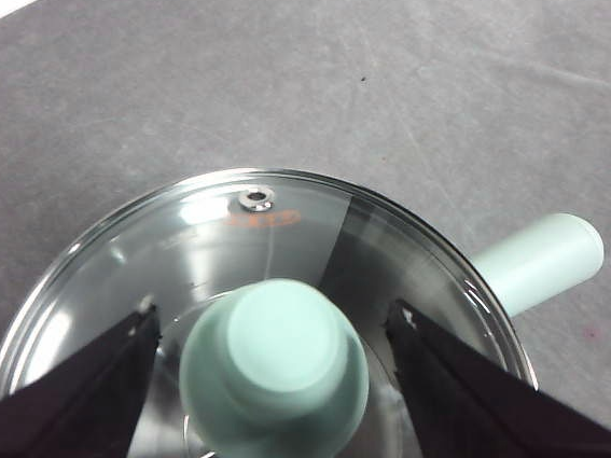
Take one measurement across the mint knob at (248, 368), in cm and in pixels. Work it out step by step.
Physical size ≈ 4.8 cm
Endpoints: (179, 368), (368, 368)
Apparent size = 368 - 179 = 189 px
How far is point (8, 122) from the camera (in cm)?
38.0
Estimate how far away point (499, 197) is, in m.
0.374
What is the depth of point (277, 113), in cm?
40.5
